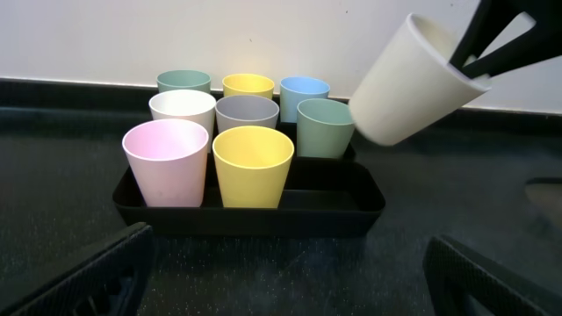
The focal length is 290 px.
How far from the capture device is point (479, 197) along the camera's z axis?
14.85 inches

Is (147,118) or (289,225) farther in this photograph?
(147,118)

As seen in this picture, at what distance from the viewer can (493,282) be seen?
6.7cm

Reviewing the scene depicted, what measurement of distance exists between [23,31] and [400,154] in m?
0.61

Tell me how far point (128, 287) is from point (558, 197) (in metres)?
0.54

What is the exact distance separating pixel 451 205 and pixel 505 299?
1.117ft

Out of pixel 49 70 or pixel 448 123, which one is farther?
pixel 448 123

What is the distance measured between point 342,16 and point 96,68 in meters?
0.40

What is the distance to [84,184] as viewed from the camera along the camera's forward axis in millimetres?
328

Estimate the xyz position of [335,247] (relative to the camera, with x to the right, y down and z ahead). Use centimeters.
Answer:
(6.1, 8.9, 28.5)

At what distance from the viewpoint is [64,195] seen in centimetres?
31.2

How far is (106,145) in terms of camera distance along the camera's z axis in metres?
0.40

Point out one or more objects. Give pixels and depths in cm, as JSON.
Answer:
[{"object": "white wall", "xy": [104, 35], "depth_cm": 43.2}, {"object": "tray", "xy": [255, 218], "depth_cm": 26.6}]

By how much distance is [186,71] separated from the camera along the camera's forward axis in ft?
1.37

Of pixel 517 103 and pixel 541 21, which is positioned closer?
pixel 541 21

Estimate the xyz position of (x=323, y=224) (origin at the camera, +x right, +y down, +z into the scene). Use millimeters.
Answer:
(48, 64, 277)

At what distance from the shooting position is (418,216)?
334 mm

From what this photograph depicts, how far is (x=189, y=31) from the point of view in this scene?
0.43 meters
